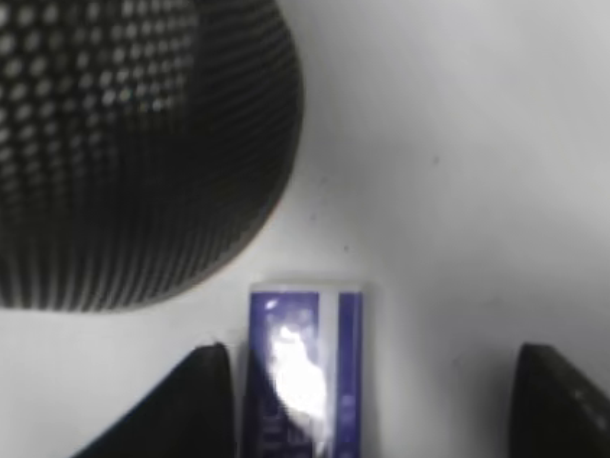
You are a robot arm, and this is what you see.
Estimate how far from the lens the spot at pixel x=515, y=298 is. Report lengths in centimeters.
12.3cm.
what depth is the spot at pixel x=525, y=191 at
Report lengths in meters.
0.126m.
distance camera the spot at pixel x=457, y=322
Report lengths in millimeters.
124mm.
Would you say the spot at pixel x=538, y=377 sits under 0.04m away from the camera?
Nope.
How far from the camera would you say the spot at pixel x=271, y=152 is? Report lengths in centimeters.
11.6cm.
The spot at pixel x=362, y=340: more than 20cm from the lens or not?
Nope.
